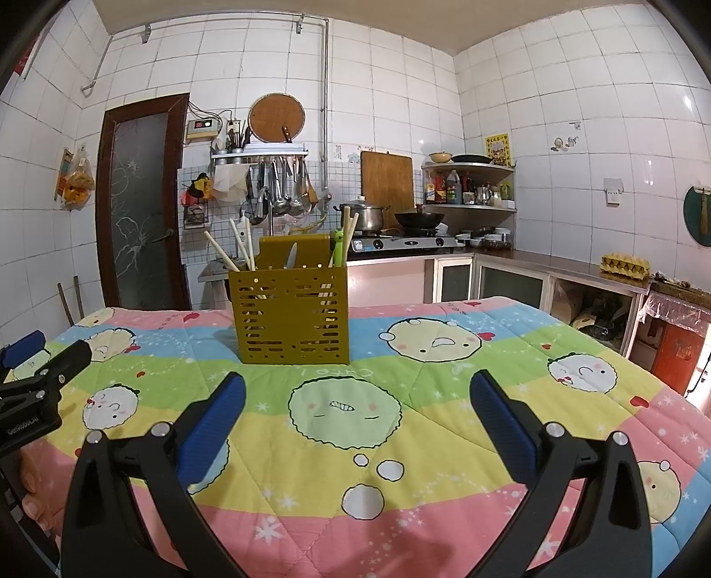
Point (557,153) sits 1.35 metres from the camera.
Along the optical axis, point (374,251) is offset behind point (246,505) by 1.25 metres.
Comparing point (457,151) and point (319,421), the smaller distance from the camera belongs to point (319,421).
